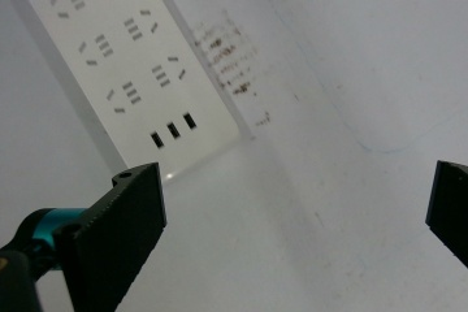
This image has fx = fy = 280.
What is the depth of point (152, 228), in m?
0.093
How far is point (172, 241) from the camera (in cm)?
23.5
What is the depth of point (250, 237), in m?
0.238
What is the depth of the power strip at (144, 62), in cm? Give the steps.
Real size ≈ 8.7 cm
Edge pixels: (86, 98), (185, 38)
Size in the image = √((185 - 86)² + (98 - 38)²) = 116 px
Depth = focal length × real size / size in the image = 280 × 8.7 / 116 = 21.0 cm
